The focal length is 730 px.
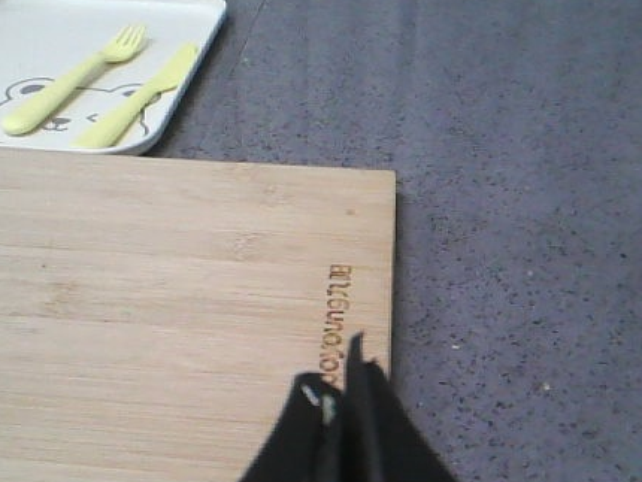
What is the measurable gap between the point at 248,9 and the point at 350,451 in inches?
23.18

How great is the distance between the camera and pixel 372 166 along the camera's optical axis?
1.431 feet

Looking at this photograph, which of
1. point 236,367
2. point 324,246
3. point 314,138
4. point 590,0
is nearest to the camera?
point 236,367

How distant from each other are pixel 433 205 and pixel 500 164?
0.061 m

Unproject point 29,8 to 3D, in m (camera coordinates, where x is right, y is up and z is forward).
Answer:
(-0.244, 0.195, 0.617)

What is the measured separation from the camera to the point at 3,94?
1.623ft

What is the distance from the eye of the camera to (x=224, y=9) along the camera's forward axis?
59.2 centimetres

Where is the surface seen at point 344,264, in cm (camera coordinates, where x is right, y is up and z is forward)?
(1.1, -1.1, 33.8)

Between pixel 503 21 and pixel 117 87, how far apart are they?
325 mm

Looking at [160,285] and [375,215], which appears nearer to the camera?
[160,285]

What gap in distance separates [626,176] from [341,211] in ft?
0.586

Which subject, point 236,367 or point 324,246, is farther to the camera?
point 324,246

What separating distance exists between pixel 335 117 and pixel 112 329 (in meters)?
0.235

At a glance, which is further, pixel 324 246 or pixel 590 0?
pixel 590 0

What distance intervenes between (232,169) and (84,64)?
18.4 centimetres

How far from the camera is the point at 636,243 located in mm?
378

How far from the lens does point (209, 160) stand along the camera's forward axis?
440 millimetres

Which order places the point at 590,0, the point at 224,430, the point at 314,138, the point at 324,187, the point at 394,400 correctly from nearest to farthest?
1. the point at 394,400
2. the point at 224,430
3. the point at 324,187
4. the point at 314,138
5. the point at 590,0

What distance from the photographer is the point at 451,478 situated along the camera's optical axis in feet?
0.269

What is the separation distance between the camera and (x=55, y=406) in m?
0.273

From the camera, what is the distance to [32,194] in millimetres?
381

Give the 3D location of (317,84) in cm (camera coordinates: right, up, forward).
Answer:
(-0.3, 11.2, 52.2)

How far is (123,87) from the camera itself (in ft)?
1.660
